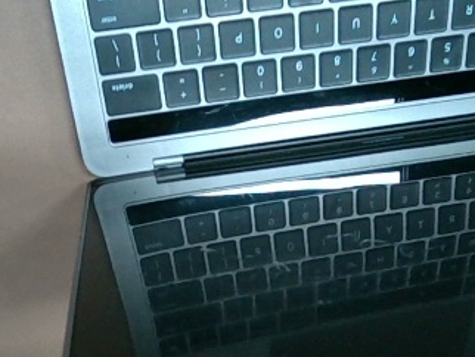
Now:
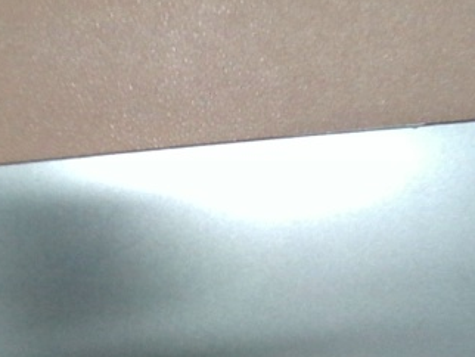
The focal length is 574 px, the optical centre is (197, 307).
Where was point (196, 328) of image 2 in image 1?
out of view
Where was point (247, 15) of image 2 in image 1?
out of view
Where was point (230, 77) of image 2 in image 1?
out of view
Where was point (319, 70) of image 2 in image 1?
out of view
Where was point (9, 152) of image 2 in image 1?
out of view
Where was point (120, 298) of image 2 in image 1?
out of view
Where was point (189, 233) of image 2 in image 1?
out of view
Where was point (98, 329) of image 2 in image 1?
out of view
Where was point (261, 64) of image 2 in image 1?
out of view
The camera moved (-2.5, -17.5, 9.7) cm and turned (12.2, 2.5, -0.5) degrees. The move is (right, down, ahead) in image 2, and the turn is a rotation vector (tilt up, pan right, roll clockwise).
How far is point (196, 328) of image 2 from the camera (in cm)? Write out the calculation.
Same point in image 1: out of view, so can't triangulate
Depth ≈ 15.2 cm
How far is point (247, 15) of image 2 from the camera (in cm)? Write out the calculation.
Same point in image 1: out of view, so can't triangulate
Depth ≈ 13.9 cm
